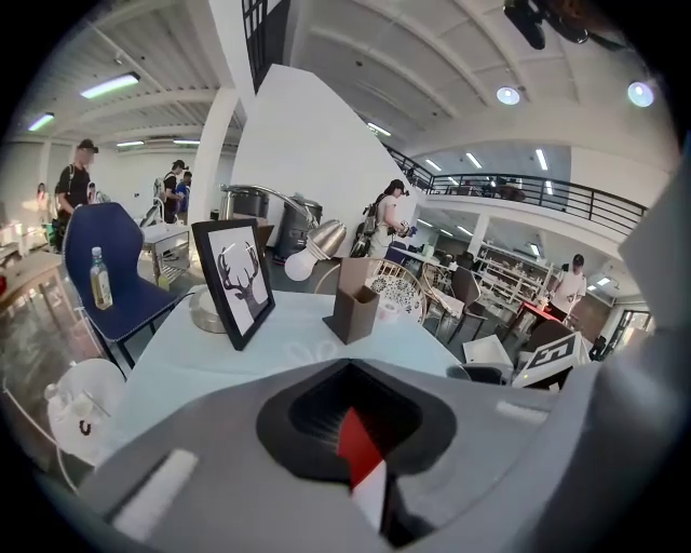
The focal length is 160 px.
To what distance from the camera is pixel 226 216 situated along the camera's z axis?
0.746 ft

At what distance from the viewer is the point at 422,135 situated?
4.015 meters

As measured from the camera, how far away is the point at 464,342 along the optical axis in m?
1.889

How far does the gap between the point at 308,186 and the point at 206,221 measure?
2.890 metres

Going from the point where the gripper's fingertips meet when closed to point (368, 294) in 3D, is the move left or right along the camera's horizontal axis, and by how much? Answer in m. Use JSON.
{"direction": "right", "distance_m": 0.039}

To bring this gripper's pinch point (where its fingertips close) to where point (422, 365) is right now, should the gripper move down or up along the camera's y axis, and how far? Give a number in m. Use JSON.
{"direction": "down", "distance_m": 0.131}

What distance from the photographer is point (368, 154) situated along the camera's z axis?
2714 millimetres

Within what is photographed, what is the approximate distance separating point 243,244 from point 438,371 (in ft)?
1.512

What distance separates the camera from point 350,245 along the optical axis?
10.635ft

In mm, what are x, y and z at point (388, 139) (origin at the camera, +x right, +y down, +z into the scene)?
(1451, -4940, 4682)

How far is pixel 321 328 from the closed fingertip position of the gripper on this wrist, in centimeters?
24.5

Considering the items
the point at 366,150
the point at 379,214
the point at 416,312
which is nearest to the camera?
the point at 416,312

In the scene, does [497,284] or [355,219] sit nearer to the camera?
[355,219]

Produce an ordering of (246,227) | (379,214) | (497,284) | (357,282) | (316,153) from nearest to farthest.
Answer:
(246,227)
(357,282)
(379,214)
(316,153)
(497,284)

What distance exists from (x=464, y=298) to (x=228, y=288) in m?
1.804

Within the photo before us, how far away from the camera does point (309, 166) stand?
2455 mm

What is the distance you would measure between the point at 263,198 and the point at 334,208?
1.280 m

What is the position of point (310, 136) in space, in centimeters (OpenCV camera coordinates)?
(-63.6, -245.4, 225.6)

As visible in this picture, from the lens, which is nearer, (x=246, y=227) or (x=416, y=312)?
(x=246, y=227)

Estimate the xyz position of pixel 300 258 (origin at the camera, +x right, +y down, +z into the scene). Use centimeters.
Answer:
(-7.8, -3.4, 26.8)

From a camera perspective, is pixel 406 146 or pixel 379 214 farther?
pixel 406 146

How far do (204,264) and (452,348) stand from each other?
7.771ft

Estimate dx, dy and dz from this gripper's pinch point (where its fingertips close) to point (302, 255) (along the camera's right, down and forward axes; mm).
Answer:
(-83, -92, 158)

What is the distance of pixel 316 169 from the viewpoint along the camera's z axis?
2510mm

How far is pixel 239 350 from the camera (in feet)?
0.735

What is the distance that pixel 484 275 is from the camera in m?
3.769

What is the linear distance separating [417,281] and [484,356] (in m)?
1.668
